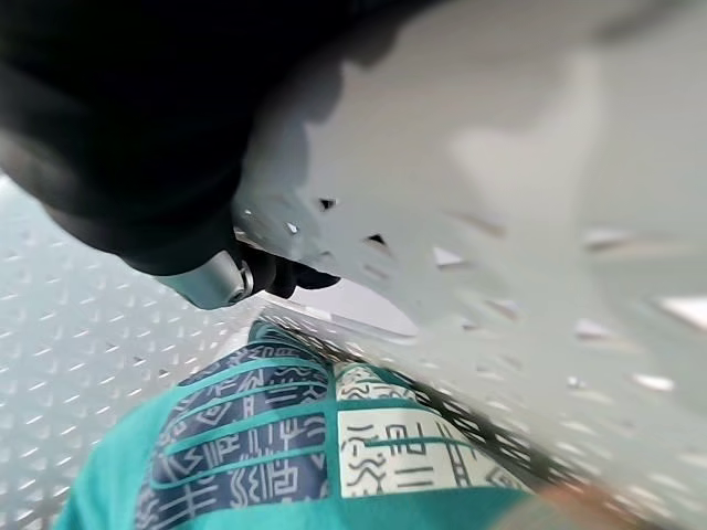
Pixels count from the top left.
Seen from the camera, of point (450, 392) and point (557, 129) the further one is point (450, 392).
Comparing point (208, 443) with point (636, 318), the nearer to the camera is point (636, 318).
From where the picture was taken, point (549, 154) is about 0.034 metres away.
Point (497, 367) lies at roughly 0.069 metres from the camera.
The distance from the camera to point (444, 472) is 0.083 metres.
